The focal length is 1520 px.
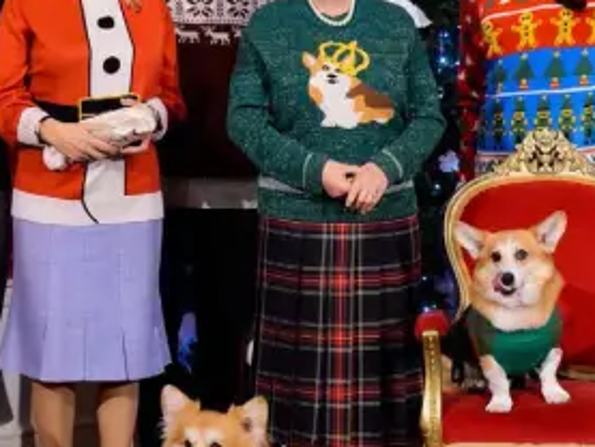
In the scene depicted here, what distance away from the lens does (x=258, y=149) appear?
367cm

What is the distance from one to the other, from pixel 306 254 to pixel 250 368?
22.0 inches

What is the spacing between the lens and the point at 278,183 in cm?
374

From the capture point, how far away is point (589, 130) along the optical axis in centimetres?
409

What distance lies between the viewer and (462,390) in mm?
3831

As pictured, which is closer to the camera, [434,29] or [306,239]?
[306,239]

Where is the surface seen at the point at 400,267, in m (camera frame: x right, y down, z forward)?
(0.26, 0.11, 3.77)

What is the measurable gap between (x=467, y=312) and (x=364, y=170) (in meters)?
0.49

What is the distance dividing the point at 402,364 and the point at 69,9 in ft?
3.98

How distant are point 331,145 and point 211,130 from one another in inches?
25.6

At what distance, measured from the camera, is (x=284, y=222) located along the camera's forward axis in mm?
3743

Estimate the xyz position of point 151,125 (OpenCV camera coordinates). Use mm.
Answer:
(-361, -243, 3822)

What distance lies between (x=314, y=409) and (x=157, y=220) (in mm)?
659

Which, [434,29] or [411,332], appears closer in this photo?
[411,332]

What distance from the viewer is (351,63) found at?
3.71 m

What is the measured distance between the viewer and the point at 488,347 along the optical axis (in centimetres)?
366

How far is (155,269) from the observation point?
3.97 m

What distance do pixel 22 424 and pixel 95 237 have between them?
4.44ft

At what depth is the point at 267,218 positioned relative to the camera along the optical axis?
3786 mm

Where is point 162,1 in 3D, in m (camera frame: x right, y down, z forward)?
(-0.35, -0.58, 3.98)

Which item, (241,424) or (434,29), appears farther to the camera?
(434,29)
